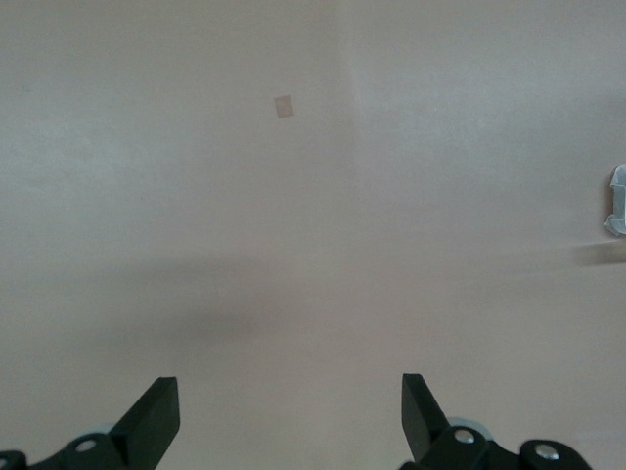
Which object lies further away from the lens, the spot at pixel (x=357, y=403) or the spot at pixel (x=182, y=44)? the spot at pixel (x=357, y=403)
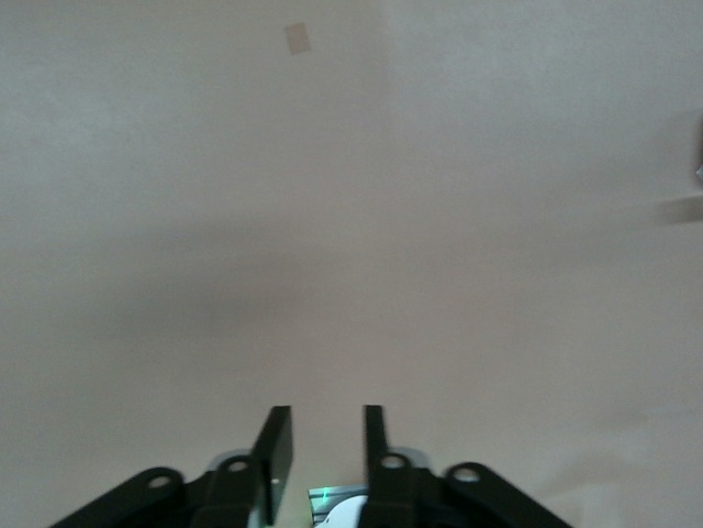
Which object lies further away from the lens, the spot at pixel (x=202, y=276) or the spot at pixel (x=309, y=506)? the spot at pixel (x=309, y=506)
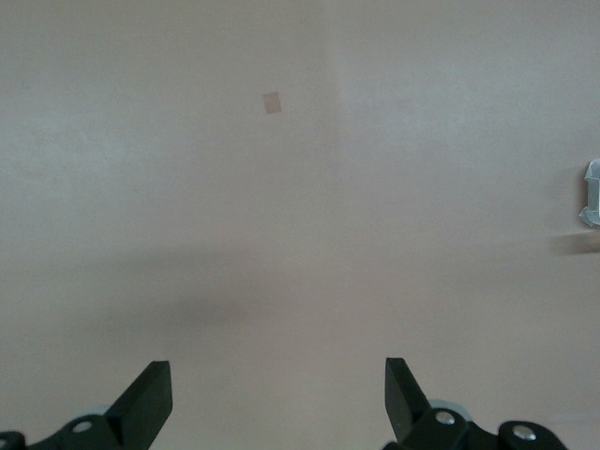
Which object lies further away from the lens, the spot at pixel (x=214, y=23) or the spot at pixel (x=112, y=367)? the spot at pixel (x=112, y=367)
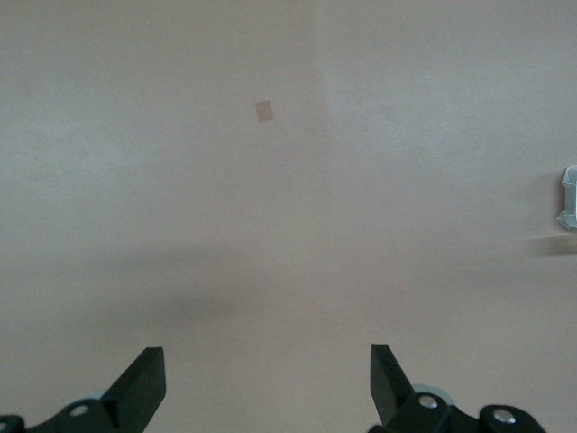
Which object lies further away from the lens, the spot at pixel (x=223, y=323) or the spot at pixel (x=147, y=393)? the spot at pixel (x=223, y=323)
